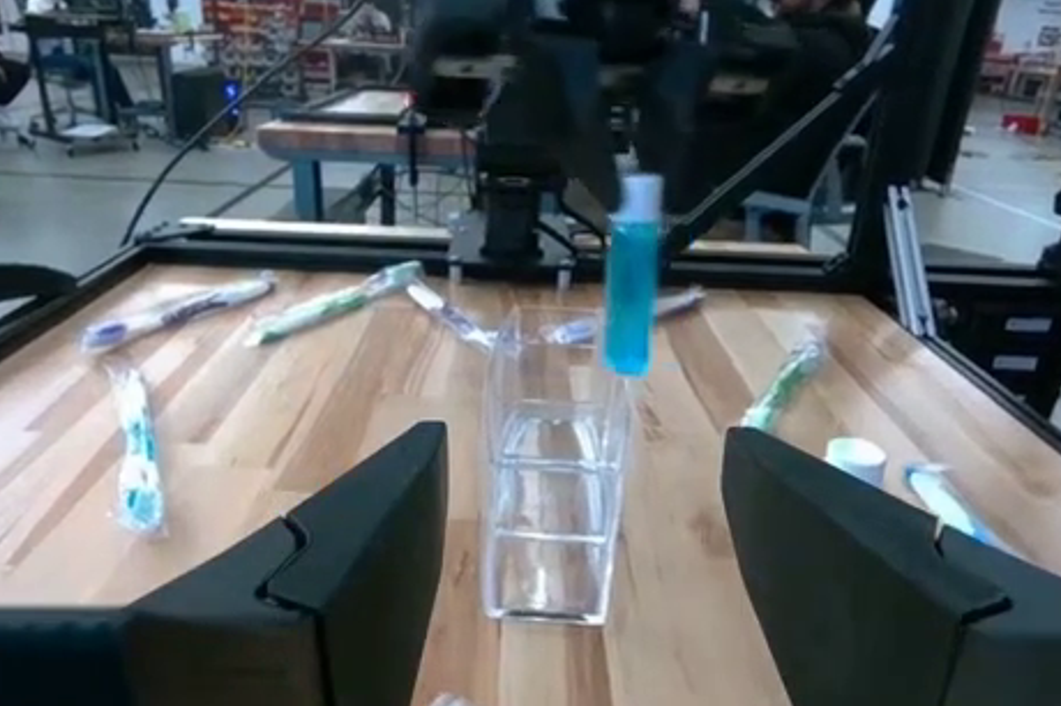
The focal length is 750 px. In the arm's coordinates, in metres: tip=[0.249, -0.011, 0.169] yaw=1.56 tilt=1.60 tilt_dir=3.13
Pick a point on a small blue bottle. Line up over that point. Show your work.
Small blue bottle: pixel (633, 275)
Where the gripper would land: below the picture
Offset right in the picture ≈ 0.040 m
Offset up in the picture ≈ 0.230 m
Picture right, in the arm's axes = (cos(yaw), sin(yaw)) = (cos(1.56), sin(1.56)) = (0.011, 1.000)
Picture up, in the arm's axes = (-sin(yaw), cos(yaw)) = (-1.000, 0.011)
Move = offset right × picture right + offset up × picture up = 0.040 × (0.011, 1.000) + 0.230 × (-1.000, 0.011) = (-0.230, 0.043) m
New position = tip + move = (0.249, -0.011) + (-0.230, 0.043) = (0.019, 0.032) m
Distance to move = √((-0.230)² + 0.043²) = 0.234 m
Lined up to begin with (within 0.02 m)? 0.234 ≥ 0.02, so no
